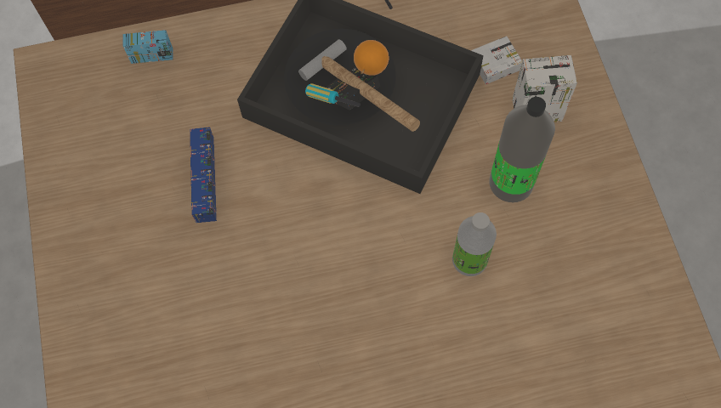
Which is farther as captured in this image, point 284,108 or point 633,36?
point 633,36

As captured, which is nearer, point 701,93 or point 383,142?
point 383,142

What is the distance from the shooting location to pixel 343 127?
1.830m

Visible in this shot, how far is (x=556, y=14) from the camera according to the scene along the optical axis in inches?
76.04

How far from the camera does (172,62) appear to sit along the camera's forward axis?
190.2cm

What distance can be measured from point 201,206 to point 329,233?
0.250m

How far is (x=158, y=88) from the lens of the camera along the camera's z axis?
1878 millimetres

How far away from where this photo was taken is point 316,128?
1750 millimetres

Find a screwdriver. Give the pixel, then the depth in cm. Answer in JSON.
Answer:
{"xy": [326, 95], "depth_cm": 177.8}

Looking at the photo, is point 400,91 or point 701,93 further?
point 701,93

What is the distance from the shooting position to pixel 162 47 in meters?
1.858

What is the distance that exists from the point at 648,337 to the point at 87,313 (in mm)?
1043

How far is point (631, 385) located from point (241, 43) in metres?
1.041

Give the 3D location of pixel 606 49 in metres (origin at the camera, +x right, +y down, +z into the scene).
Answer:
(0.820, -0.514, 2.999)

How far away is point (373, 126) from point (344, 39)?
20.7 centimetres

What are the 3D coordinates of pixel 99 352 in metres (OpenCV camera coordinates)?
(-0.482, 0.274, 1.660)

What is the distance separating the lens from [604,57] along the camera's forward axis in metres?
2.988

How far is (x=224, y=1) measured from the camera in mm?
2396
